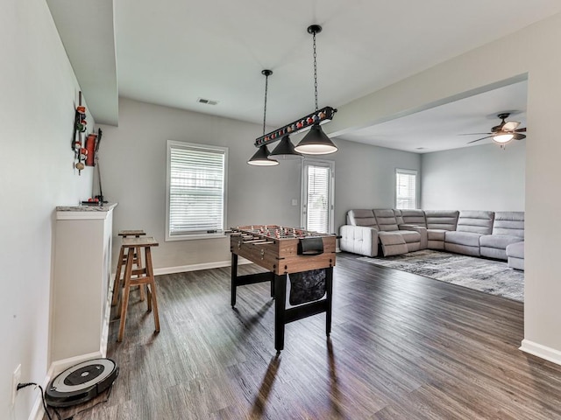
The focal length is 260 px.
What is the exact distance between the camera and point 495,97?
12.6 feet

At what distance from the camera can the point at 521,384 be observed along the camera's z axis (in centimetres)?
180

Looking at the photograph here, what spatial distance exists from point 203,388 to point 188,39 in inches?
118

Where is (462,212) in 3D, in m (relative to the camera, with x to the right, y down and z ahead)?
(4.76, 0.06, 6.94)

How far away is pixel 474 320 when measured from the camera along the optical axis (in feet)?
9.12

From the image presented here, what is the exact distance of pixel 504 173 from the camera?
21.3 ft

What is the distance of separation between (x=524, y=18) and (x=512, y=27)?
0.35 ft

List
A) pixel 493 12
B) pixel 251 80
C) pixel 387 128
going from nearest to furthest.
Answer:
pixel 493 12
pixel 251 80
pixel 387 128

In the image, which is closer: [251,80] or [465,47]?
[465,47]

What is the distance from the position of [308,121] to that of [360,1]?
1.00 metres

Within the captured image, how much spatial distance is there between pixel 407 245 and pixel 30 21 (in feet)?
22.1

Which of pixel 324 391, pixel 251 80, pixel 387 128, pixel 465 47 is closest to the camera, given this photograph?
pixel 324 391

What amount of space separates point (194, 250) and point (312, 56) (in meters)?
3.51

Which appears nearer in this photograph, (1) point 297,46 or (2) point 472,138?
(1) point 297,46

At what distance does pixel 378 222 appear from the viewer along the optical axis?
265 inches

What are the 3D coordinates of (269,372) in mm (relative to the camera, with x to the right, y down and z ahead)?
(-80, 1183, 1927)

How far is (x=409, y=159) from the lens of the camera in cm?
796

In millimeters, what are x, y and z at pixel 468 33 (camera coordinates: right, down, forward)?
(1730, -1625, 2438)

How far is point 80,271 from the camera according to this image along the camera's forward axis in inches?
74.7

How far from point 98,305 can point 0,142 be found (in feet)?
4.43

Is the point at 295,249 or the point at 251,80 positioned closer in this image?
the point at 295,249

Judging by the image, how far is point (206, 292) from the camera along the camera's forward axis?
11.6ft

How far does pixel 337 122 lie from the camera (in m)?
4.43
